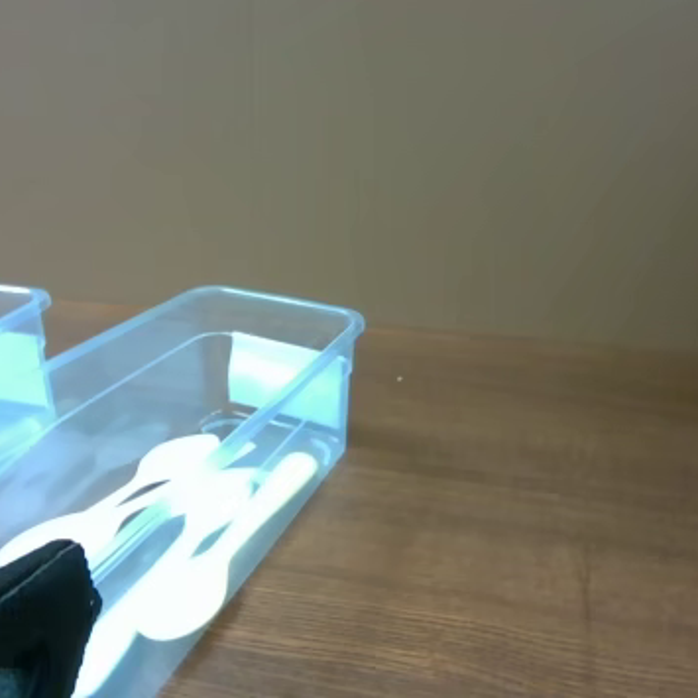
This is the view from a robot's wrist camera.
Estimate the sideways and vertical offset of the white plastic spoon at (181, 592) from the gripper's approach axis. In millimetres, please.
Shift 99 millimetres to the left and 150 millimetres down.
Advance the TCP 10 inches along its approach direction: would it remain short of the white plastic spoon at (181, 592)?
no
